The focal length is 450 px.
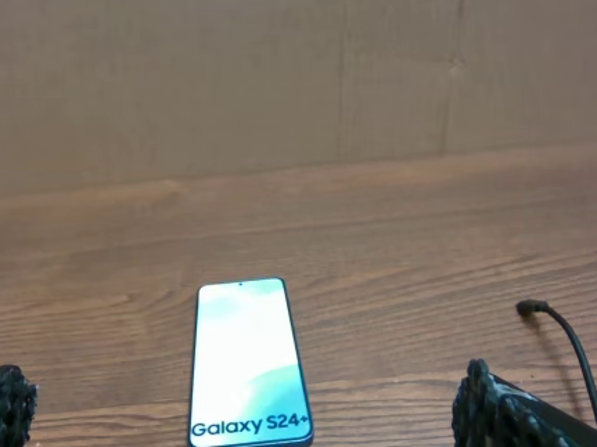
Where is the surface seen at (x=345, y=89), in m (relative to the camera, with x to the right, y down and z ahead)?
(0.059, -0.173, 0.594)

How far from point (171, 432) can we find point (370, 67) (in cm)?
48.7

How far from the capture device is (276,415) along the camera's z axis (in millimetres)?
271

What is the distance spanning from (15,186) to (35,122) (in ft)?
0.324

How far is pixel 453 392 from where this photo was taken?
29.9cm

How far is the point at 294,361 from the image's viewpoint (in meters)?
0.307

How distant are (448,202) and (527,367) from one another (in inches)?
9.54

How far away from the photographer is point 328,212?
510mm

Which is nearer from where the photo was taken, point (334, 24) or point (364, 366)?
point (364, 366)

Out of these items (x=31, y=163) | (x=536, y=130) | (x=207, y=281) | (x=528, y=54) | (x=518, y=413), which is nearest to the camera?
(x=518, y=413)

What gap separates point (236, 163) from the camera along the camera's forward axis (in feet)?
2.016

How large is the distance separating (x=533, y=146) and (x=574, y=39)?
0.455 ft

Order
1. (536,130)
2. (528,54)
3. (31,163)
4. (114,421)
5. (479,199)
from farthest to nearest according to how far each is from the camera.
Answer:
(536,130) → (528,54) → (31,163) → (479,199) → (114,421)

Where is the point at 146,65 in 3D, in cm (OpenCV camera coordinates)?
(-18.7, -19.4, 53.7)

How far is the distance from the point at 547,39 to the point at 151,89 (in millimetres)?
505

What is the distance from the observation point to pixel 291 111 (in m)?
0.595

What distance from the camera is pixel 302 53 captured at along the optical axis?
564mm

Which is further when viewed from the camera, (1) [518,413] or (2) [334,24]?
(2) [334,24]

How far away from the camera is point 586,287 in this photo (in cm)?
39.2

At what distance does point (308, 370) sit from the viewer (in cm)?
31.3

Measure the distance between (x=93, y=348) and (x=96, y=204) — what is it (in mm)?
266

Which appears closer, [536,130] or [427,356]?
[427,356]

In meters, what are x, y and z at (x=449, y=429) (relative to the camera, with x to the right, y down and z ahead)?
(0.089, 0.123, 0.275)
